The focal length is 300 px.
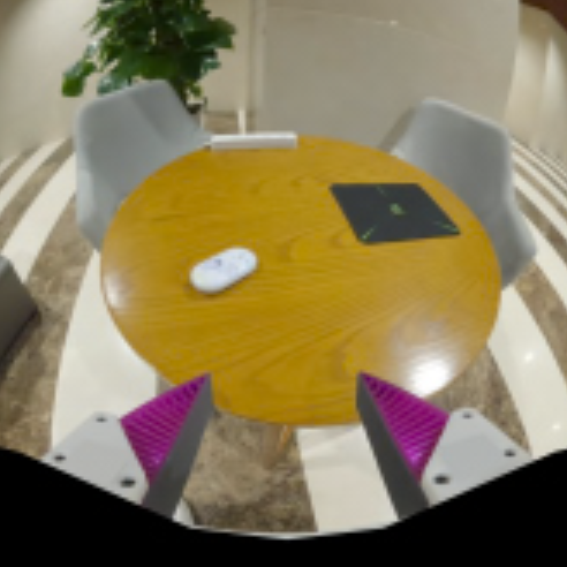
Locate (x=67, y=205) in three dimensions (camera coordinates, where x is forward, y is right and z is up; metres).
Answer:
(1.879, -1.717, 0.584)

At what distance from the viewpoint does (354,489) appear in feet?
2.81

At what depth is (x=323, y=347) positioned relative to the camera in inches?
14.90

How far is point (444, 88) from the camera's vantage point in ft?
3.57

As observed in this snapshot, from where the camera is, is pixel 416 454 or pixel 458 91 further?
pixel 458 91

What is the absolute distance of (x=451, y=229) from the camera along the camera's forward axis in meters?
0.56

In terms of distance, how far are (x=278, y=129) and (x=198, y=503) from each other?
1.50 m

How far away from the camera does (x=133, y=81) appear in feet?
3.53

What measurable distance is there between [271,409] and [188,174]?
0.56 m

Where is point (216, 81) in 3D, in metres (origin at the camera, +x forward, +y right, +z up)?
(2.894, -0.802, 2.343)

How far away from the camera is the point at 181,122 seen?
116.4 centimetres

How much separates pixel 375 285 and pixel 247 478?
840 millimetres

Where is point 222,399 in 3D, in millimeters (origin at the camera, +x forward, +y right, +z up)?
(324, -69, -133)

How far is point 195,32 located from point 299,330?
1.61 metres

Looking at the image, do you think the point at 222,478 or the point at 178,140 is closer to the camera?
the point at 222,478

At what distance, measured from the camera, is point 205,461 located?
912 millimetres

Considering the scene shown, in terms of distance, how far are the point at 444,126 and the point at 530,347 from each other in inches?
51.25

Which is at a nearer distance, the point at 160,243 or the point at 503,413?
the point at 160,243

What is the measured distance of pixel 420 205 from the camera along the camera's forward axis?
609 mm

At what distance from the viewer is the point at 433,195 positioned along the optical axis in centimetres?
65.0

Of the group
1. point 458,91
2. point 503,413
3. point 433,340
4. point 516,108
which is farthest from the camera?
point 516,108

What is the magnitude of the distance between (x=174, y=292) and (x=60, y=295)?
4.507 ft

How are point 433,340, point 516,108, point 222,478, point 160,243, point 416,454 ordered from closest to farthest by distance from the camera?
1. point 416,454
2. point 433,340
3. point 160,243
4. point 222,478
5. point 516,108
